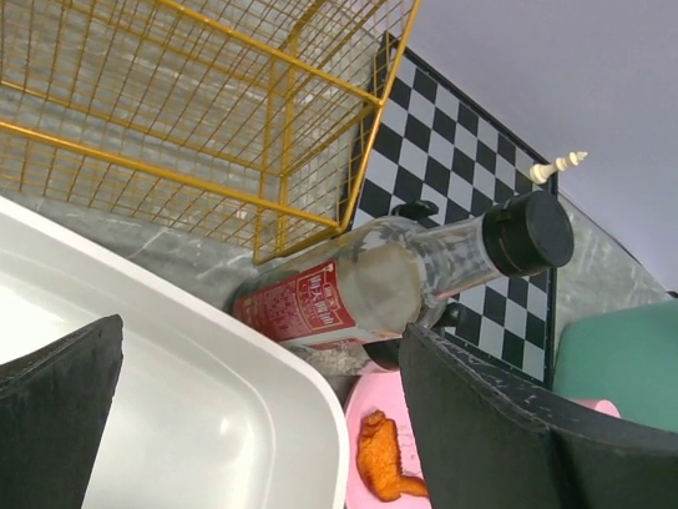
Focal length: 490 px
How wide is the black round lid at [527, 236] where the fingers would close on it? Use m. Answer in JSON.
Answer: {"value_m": 0.034}
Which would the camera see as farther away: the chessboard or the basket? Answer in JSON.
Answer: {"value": "chessboard"}
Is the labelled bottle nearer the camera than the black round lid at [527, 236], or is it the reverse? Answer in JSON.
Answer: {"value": "black round lid"}
